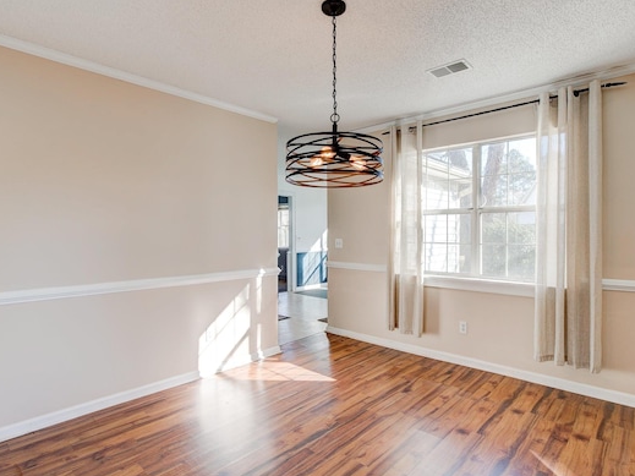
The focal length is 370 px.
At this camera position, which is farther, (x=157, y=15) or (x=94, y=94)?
(x=94, y=94)

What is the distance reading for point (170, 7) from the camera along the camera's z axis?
83.8 inches

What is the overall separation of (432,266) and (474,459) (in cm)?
213

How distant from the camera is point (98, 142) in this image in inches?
114

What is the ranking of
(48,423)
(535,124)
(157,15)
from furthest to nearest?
(535,124) > (48,423) > (157,15)

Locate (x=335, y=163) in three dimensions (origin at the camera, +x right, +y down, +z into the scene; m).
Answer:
(0.10, -0.39, 1.93)

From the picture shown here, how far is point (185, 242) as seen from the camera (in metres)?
3.38

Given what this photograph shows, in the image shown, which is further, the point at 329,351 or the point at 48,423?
the point at 329,351

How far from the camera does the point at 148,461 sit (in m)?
2.23

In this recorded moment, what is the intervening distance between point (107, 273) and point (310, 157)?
1989 millimetres

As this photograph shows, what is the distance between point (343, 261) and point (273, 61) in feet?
8.64

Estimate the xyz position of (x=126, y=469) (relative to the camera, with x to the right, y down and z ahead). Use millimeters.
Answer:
(-1095, 1336, 2172)

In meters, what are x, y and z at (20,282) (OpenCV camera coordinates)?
(-1.98, 0.30, 2.56)

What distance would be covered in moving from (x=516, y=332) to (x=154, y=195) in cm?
346

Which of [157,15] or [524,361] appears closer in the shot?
[157,15]

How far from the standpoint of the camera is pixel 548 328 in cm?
303

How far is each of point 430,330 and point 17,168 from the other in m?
3.78

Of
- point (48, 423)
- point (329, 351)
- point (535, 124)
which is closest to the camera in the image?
point (48, 423)

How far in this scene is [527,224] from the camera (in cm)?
330

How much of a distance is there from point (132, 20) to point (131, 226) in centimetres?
150

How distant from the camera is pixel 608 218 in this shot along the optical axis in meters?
2.79

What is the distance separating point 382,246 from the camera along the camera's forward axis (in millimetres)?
4338

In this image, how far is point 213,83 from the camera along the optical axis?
3174mm
